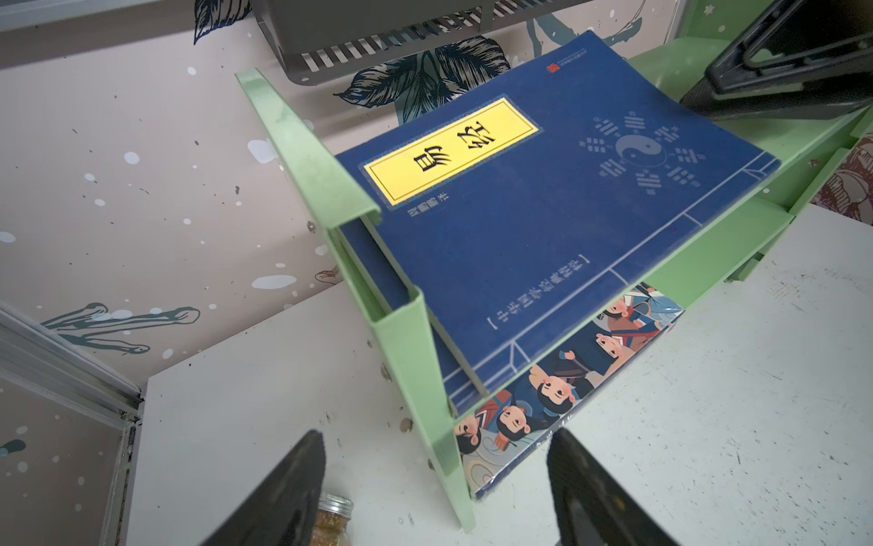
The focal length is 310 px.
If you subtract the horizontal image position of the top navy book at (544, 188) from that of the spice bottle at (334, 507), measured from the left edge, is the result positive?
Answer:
No
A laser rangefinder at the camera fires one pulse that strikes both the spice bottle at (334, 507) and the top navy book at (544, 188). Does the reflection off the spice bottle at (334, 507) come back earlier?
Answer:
No
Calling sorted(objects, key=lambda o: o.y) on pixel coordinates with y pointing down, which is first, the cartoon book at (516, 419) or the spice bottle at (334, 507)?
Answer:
The cartoon book
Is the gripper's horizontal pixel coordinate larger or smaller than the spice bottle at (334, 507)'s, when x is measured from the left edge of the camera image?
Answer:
Larger
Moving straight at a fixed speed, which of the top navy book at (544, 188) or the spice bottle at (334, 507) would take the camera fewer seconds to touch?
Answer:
The top navy book
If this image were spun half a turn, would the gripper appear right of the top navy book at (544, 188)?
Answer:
Yes
